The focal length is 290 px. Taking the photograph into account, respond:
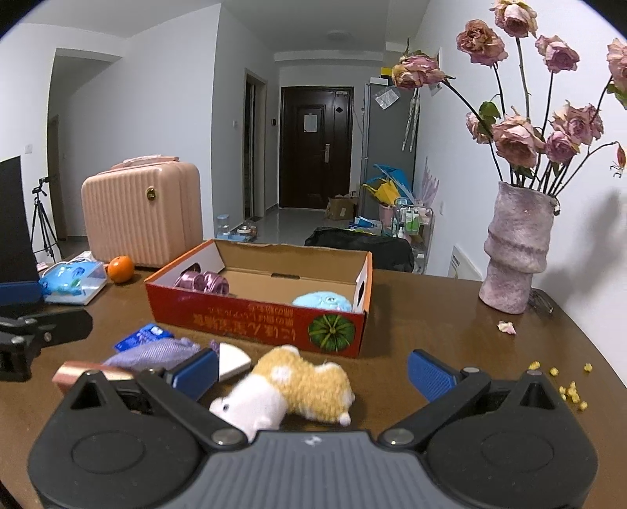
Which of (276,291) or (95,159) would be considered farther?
(95,159)

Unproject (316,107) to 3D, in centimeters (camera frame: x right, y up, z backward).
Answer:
(3.9, 281.3, -408.8)

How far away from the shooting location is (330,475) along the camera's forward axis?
0.045 m

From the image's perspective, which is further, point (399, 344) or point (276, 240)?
point (276, 240)

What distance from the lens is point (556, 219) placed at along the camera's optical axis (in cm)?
53.5

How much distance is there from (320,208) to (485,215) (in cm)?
397.6

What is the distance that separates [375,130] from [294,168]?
2.233 meters

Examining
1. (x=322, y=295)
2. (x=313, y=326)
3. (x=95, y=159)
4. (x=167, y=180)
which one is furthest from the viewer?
(x=95, y=159)

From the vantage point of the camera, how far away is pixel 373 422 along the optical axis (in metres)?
0.272

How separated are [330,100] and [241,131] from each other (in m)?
1.822

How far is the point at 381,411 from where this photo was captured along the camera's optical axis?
0.937 feet

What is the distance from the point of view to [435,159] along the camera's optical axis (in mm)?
1869

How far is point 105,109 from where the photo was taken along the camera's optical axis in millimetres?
2336

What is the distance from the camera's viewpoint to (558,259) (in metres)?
0.529

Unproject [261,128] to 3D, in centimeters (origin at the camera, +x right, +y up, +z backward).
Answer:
(-73.4, 216.2, -363.9)

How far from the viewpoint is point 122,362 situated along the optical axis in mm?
215

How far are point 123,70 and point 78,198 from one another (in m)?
1.808

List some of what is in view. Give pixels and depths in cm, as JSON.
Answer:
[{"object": "open red-and-brown cardboard box", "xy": [251, 325], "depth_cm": 37.4}, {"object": "dark brown wooden bench", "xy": [451, 337], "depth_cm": 40.9}]
